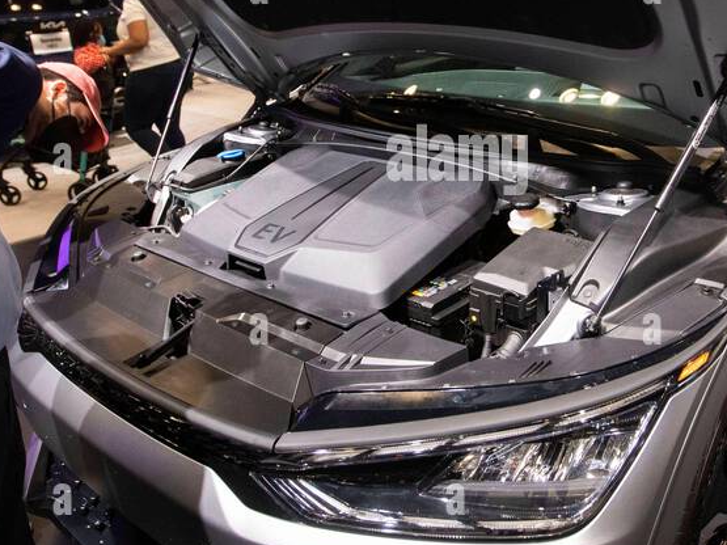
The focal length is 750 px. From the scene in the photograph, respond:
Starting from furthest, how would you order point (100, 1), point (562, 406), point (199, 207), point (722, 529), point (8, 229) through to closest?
1. point (100, 1)
2. point (8, 229)
3. point (199, 207)
4. point (722, 529)
5. point (562, 406)

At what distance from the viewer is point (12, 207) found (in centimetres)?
565

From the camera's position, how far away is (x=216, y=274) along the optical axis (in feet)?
6.32

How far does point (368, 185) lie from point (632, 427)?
1067mm

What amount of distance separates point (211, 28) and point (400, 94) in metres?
0.69

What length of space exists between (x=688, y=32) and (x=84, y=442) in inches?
62.6

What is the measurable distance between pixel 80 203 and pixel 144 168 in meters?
0.34

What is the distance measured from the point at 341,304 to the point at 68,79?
90cm

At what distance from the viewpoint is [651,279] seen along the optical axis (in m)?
1.60

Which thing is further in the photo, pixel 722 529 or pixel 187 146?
pixel 187 146

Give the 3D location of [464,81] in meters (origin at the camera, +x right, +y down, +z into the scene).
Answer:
(0.35, -0.65, 2.46)

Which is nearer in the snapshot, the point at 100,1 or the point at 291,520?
the point at 291,520

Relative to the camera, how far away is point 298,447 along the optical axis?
1339 millimetres

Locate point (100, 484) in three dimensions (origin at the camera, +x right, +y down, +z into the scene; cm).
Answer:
(-52, 42, 164)

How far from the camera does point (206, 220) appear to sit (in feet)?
6.87

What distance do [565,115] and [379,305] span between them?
86 cm

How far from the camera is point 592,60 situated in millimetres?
1931

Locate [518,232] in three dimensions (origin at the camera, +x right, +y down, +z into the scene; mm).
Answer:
(426, -112, 1990)

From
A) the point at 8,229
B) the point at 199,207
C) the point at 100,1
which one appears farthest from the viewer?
the point at 100,1

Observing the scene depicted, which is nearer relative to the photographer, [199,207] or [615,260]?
[615,260]

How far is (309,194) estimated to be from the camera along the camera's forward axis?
6.87 feet

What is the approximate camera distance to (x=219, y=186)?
7.97 ft

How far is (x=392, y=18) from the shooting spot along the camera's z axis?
226cm
